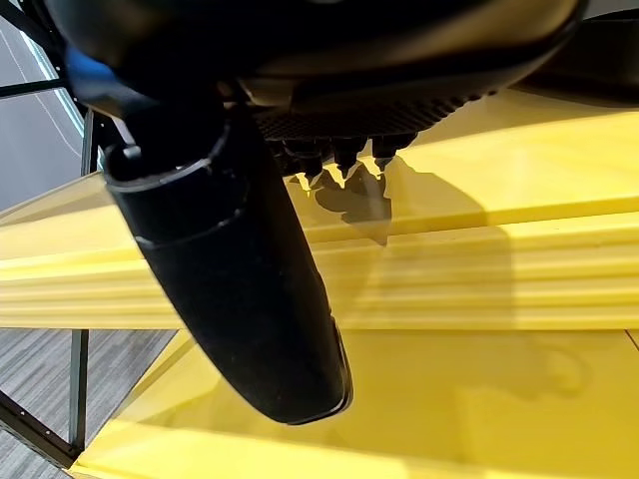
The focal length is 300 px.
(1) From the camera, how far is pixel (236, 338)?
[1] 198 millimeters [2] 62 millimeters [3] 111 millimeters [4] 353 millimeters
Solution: [2] 62 millimeters
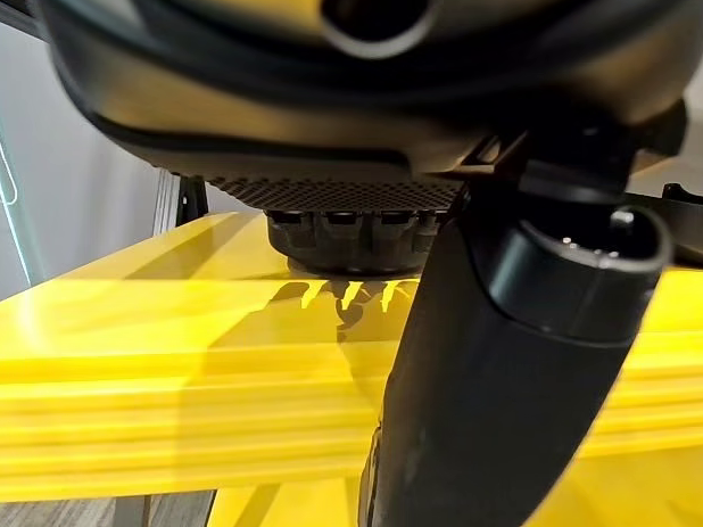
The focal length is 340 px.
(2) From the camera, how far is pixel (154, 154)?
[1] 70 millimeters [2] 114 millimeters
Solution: [1] 70 millimeters
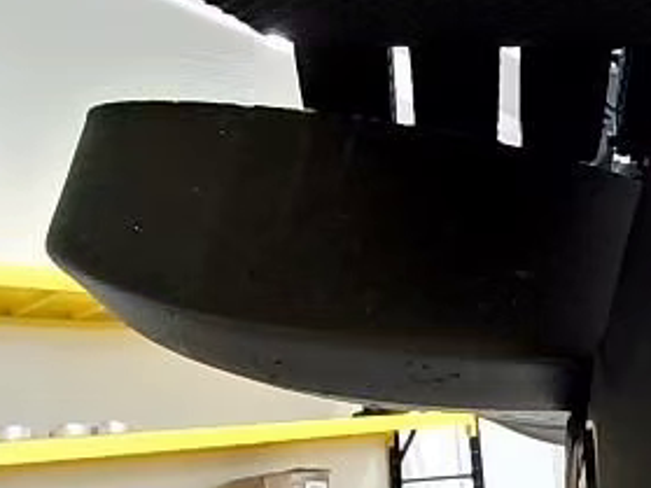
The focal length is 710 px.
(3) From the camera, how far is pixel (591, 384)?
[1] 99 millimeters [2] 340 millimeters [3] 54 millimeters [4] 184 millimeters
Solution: [1] 99 millimeters
